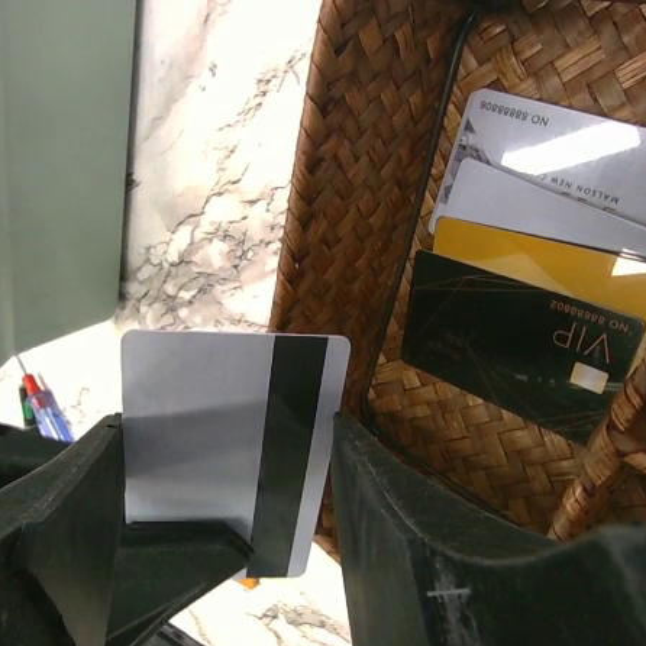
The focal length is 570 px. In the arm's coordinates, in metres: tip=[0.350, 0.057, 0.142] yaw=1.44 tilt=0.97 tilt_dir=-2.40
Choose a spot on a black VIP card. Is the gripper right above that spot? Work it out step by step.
Black VIP card: pixel (545, 354)
Where the gripper would land: (235, 426)
Offset right in the image ≈ 0.029 m
Offset up in the image ≈ -0.001 m
Image right, in the arm's axes = (cos(yaw), sin(yaw)) = (cos(1.44), sin(1.44)) = (0.130, 0.991)
Image up, in the arm's axes = (-sin(yaw), cos(yaw)) = (-0.991, 0.130)
Move = offset right * image right + offset up * image up = 0.029 * (0.130, 0.991) + (-0.001) * (-0.991, 0.130) = (0.005, 0.029) m
Goal = tip + move = (0.350, 0.057) + (0.005, 0.029) = (0.355, 0.086) m
Length of the move = sqrt(0.005^2 + 0.029^2) = 0.029 m
Lined up (within 0.02 m)? 0.029 >= 0.02, so no
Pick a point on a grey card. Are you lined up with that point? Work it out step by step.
Grey card: pixel (226, 412)
Where the gripper would land: (235, 426)
Offset right in the image ≈ 0.003 m
Offset up in the image ≈ 0.006 m
Image right, in the arm's axes = (cos(yaw), sin(yaw)) = (cos(1.44), sin(1.44)) = (0.130, 0.991)
Image up, in the arm's axes = (-sin(yaw), cos(yaw)) = (-0.991, 0.130)
Move = offset right * image right + offset up * image up = 0.003 * (0.130, 0.991) + 0.006 * (-0.991, 0.130) = (-0.006, 0.004) m
Goal = tip + move = (0.350, 0.057) + (-0.006, 0.004) = (0.344, 0.061) m
Length of the move = sqrt((-0.006)^2 + 0.004^2) = 0.007 m
Lined up (within 0.02 m)? 0.007 < 0.02, so yes
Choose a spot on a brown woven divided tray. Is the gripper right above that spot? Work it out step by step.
Brown woven divided tray: pixel (635, 64)
Where the gripper would land: (235, 426)
Offset right in the image ≈ 0.043 m
Offset up in the image ≈ 0.093 m
Image right, in the arm's axes = (cos(yaw), sin(yaw)) = (cos(1.44), sin(1.44)) = (0.130, 0.991)
Image up, in the arm's axes = (-sin(yaw), cos(yaw)) = (-0.991, 0.130)
Move = offset right * image right + offset up * image up = 0.043 * (0.130, 0.991) + 0.093 * (-0.991, 0.130) = (-0.087, 0.055) m
Goal = tip + move = (0.350, 0.057) + (-0.087, 0.055) = (0.263, 0.112) m
Length of the move = sqrt((-0.087)^2 + 0.055^2) = 0.103 m
Lined up (within 0.02 m)? 0.103 >= 0.02, so no
